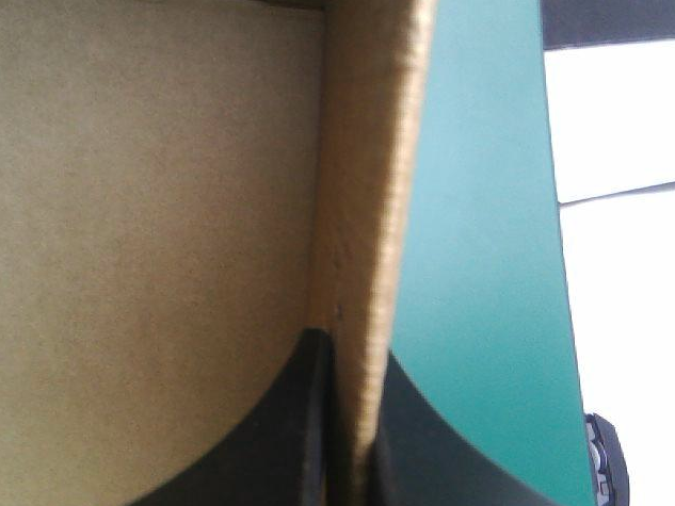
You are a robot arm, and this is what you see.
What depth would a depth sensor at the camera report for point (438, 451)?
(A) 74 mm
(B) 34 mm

A

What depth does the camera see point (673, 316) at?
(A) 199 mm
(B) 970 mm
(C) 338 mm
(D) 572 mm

C

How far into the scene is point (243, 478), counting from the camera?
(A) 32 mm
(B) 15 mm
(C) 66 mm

C

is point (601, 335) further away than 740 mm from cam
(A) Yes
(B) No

B

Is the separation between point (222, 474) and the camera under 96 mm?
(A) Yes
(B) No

A

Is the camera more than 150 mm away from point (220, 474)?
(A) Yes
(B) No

B

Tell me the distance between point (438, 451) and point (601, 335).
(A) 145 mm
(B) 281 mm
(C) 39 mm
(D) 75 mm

B

